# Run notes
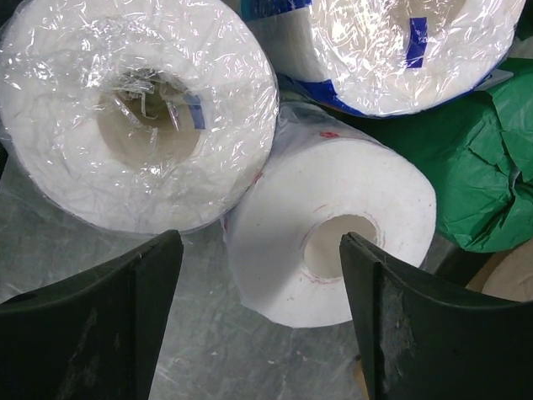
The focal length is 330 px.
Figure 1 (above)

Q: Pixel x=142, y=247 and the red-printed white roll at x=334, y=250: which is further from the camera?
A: the red-printed white roll at x=334, y=250
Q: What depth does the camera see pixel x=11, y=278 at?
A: 25.1 centimetres
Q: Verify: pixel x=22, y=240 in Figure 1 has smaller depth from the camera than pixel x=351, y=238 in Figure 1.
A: no
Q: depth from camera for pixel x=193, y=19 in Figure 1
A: 11.9 centimetres
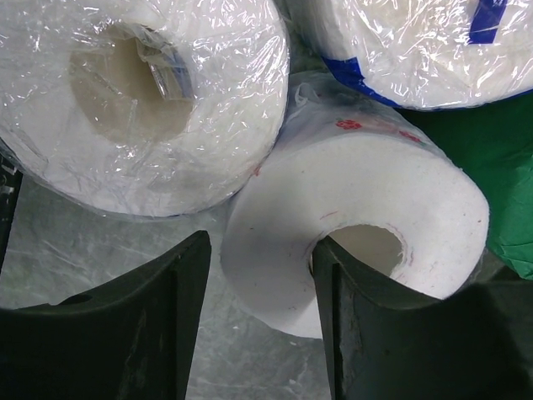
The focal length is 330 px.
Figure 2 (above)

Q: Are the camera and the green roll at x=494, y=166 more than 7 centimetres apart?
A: yes
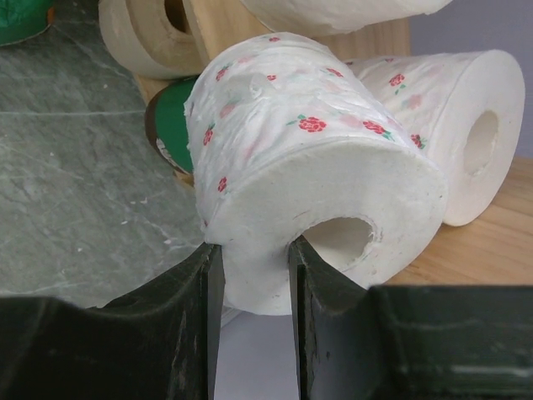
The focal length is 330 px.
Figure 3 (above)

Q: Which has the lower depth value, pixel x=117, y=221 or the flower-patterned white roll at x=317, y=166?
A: the flower-patterned white roll at x=317, y=166
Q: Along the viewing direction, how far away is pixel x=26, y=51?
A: 37.4 centimetres
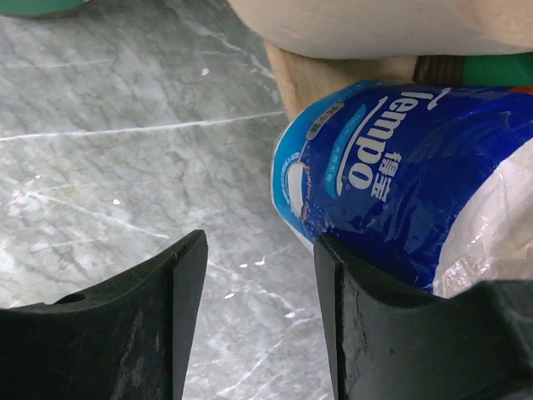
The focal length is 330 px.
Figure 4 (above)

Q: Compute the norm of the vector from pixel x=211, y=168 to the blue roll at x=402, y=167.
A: 16.3 centimetres
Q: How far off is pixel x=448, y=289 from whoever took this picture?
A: 10.0 centimetres
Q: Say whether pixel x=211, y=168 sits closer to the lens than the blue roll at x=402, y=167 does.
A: no
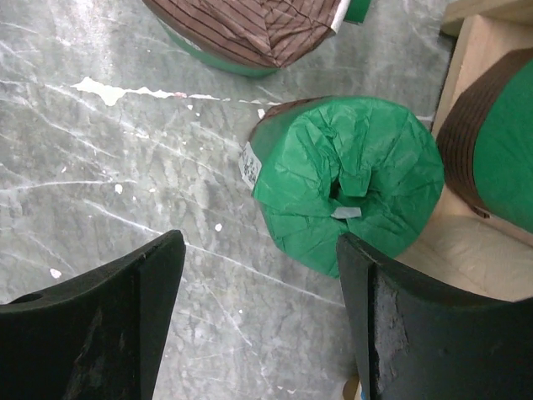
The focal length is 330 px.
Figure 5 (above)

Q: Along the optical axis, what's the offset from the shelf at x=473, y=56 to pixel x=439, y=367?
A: -15.3 centimetres
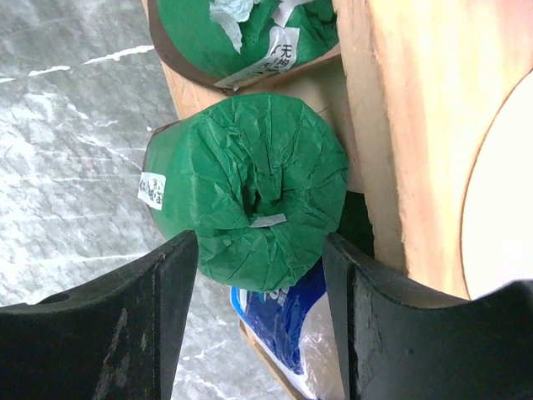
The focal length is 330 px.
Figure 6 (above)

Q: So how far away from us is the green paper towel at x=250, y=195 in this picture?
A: 17.2 centimetres
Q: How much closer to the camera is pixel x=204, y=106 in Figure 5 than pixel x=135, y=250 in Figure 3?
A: 22.5 centimetres
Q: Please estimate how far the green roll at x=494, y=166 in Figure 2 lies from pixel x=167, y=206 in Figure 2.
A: 13.5 centimetres
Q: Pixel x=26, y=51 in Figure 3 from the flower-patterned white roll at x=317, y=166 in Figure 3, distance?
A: 41.6 centimetres
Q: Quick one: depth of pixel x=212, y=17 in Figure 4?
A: 21.1 centimetres
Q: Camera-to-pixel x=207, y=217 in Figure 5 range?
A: 31.0 centimetres
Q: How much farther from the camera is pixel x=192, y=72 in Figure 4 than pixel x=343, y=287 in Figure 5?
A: 7.8 centimetres
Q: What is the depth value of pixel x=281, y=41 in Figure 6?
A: 17.1 centimetres
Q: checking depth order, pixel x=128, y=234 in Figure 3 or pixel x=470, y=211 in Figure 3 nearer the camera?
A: pixel x=470, y=211 in Figure 3
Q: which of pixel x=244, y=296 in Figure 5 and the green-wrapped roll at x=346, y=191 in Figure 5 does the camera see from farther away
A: pixel x=244, y=296 in Figure 5
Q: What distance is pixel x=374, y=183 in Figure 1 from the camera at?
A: 15.3 centimetres
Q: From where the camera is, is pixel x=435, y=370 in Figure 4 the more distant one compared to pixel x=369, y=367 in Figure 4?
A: no
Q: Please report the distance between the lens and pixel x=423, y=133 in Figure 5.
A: 18.6 centimetres
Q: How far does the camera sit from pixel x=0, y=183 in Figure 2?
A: 23.5 centimetres
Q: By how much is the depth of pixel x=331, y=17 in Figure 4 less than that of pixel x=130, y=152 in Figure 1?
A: 3.4 centimetres
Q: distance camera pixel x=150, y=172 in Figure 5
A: 29.3 centimetres
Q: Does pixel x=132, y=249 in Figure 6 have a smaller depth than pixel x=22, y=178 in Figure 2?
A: no
